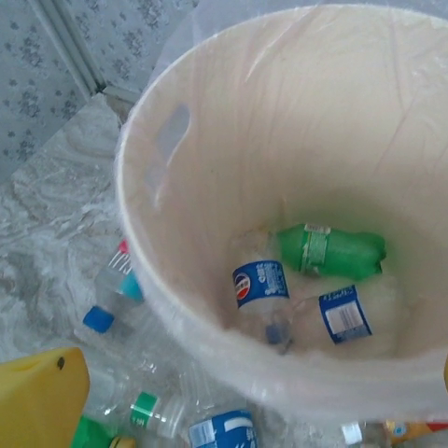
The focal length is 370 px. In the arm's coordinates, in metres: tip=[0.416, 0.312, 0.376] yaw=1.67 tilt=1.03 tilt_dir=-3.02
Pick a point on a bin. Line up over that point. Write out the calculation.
Bin: at (336, 112)
Going straight down, the gripper lands at: (275, 399)
Gap right in the image ≈ 0.065 m
Gap up in the image ≈ 0.256 m
Image right, in the arm's axes = (cos(yaw), sin(yaw)) = (cos(1.67), sin(1.67)) = (-0.099, 0.995)
Image up, in the arm's axes = (-sin(yaw), cos(yaw)) = (-0.995, -0.099)
Move = gap right × image right + gap up × image up = 0.065 × (-0.099, 0.995) + 0.256 × (-0.995, -0.099) = (-0.261, 0.039) m
New position = tip + move = (0.416, 0.312) + (-0.261, 0.039) = (0.155, 0.351) m
Length of the move = √((-0.261)² + 0.039²) = 0.264 m
Lined up to begin with (within 0.02 m)? 0.264 ≥ 0.02, so no
